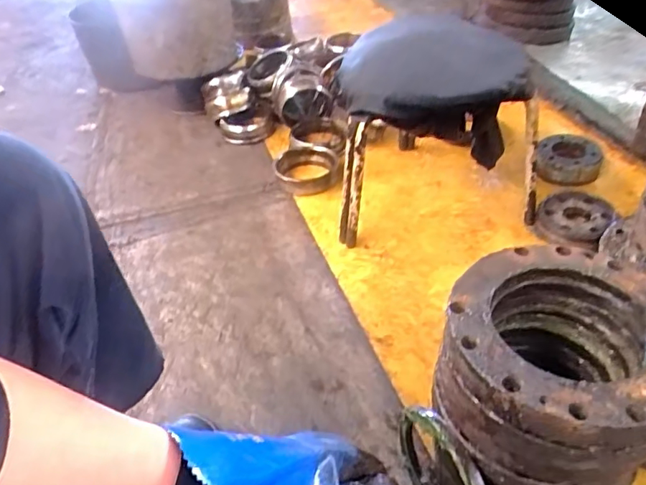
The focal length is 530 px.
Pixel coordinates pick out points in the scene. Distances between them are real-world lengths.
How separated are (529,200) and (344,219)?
0.316 metres

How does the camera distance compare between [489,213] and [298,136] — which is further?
[298,136]

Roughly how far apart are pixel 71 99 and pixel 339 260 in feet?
3.409

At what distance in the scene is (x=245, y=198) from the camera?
1048 millimetres

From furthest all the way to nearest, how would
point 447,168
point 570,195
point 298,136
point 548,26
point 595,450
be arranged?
point 548,26 → point 298,136 → point 447,168 → point 570,195 → point 595,450

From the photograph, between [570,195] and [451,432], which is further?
[570,195]

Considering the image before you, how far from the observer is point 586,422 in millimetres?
376

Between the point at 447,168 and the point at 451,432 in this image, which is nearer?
the point at 451,432

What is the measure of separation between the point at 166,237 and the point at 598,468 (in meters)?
0.779

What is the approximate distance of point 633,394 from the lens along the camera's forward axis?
38.9 cm

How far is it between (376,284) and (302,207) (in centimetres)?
24.4

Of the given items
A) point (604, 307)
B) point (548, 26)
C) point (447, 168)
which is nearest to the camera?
point (604, 307)

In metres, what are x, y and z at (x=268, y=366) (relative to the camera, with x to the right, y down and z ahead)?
(-0.078, 0.180, 0.759)

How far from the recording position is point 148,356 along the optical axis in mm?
507

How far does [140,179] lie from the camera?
1.154 m

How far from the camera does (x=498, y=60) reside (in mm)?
781

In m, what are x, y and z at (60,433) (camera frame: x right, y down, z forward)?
(-0.152, 0.111, 0.305)

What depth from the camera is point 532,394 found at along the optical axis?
39.2cm

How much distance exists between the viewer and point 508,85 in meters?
0.753

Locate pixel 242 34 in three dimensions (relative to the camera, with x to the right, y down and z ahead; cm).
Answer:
(-26.0, -66.8, 169.0)

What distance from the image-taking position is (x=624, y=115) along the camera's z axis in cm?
112.4

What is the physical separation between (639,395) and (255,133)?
0.964 metres

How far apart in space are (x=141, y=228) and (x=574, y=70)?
1.051 m
